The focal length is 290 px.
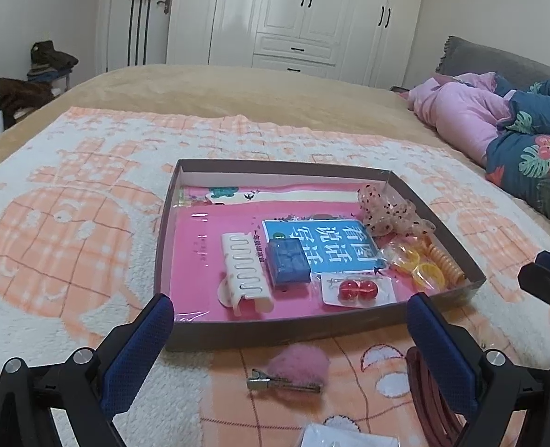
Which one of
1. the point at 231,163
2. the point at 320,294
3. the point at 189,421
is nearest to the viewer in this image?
the point at 189,421

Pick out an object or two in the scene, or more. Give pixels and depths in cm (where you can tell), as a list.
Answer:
- orange-and-white blanket (33, 248)
- white comb clip (244, 274): 20.1 cm
- pink fluffy clip (296, 367): 15.4 cm
- blue clip (287, 262): 23.6 cm
- shallow brown tray (165, 220): 24.6 cm
- dotted bow (386, 213): 30.0 cm

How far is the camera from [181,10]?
1.896 meters

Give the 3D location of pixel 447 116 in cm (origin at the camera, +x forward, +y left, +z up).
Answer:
(79.0, -57.9, 36.0)

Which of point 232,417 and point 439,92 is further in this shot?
point 439,92

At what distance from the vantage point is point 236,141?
1.596 ft

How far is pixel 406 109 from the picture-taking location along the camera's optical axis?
1.263 m

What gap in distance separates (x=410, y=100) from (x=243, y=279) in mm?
1475

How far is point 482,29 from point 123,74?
246.8cm

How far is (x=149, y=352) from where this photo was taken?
0.087 m

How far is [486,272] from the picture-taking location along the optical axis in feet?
0.947

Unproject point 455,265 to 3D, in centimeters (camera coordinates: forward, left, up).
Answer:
(26.9, -19.9, -4.7)

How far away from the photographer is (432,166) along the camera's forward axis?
1.859ft

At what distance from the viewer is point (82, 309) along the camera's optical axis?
0.604 feet

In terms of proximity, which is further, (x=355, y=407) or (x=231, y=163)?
(x=231, y=163)

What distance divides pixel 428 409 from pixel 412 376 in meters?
0.032

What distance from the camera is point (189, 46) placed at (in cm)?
212.0

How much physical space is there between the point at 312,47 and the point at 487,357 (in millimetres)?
2787
